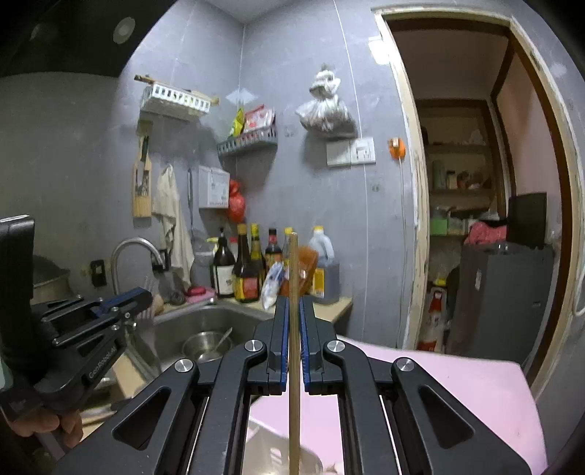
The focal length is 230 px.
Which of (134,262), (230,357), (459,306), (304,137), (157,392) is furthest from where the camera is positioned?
(459,306)

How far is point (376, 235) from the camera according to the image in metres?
0.688

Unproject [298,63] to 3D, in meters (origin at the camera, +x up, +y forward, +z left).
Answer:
(0.785, 0.743, -0.036)

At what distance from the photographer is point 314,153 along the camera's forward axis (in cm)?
76.7

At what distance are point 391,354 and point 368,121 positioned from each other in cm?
69.4

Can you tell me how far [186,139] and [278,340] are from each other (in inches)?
34.96

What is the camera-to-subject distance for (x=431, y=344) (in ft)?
4.369

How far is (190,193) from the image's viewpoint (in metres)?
0.783

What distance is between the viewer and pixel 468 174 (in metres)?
1.395

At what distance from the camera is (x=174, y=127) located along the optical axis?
2.251 feet

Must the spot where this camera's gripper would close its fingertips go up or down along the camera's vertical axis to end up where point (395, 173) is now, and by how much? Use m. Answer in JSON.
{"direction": "up", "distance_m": 0.259}

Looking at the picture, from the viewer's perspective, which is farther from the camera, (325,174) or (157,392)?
(325,174)

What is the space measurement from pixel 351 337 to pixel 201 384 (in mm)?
804

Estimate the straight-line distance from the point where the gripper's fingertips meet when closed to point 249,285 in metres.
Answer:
0.621

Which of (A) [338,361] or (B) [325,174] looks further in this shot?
(B) [325,174]

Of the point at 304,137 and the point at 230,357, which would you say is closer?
the point at 230,357

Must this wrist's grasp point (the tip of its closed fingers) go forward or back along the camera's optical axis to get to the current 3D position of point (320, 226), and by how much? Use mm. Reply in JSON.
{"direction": "forward", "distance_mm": 604}

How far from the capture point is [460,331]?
1022mm

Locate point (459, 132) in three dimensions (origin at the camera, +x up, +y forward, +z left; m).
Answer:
(0.988, 1.374, -1.492)

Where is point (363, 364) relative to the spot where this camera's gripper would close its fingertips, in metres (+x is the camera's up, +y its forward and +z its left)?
(-0.006, -0.061, -0.025)

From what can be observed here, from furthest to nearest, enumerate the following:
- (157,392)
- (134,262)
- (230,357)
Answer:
(134,262), (230,357), (157,392)

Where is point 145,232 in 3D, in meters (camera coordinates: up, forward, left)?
(0.038, 0.639, 0.482)

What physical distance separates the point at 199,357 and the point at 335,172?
2.504 ft

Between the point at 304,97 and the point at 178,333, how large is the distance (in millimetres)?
974

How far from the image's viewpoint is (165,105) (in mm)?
569

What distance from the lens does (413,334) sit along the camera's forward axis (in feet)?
2.138

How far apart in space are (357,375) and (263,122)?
89.3cm
